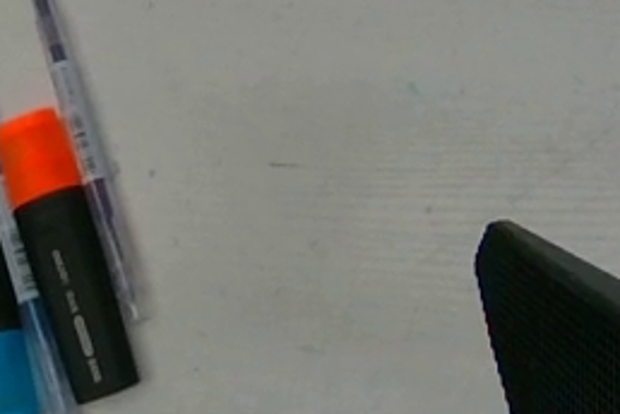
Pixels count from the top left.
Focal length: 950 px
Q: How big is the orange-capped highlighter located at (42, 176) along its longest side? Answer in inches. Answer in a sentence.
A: End to end, the orange-capped highlighter located at (42, 176) spans about 4.1 in.
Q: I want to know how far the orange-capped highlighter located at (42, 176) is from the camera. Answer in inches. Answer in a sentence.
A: From where the picture was taken, the orange-capped highlighter located at (42, 176) is about 13.4 in away.
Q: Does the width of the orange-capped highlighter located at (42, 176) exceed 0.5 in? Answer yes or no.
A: yes
